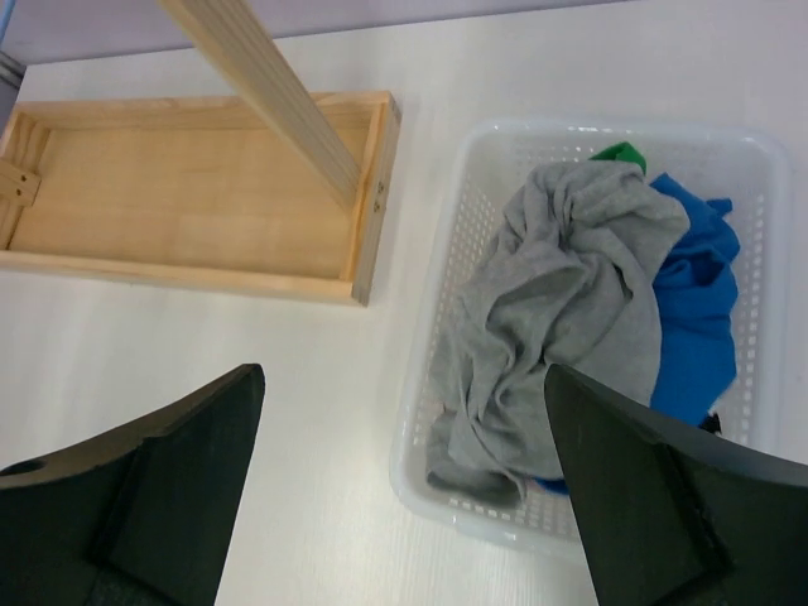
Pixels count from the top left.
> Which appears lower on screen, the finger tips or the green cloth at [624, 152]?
In the image, the finger tips appear lower than the green cloth at [624, 152].
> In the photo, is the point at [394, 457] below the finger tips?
Yep.
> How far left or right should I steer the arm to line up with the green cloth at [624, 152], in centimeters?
Just about 18.0 centimeters to the right.
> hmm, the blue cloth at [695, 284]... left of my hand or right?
For the blue cloth at [695, 284], it's right.
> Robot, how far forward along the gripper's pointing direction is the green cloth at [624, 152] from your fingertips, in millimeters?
About 277 millimeters, forward only.
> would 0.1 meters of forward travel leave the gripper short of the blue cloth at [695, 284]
yep
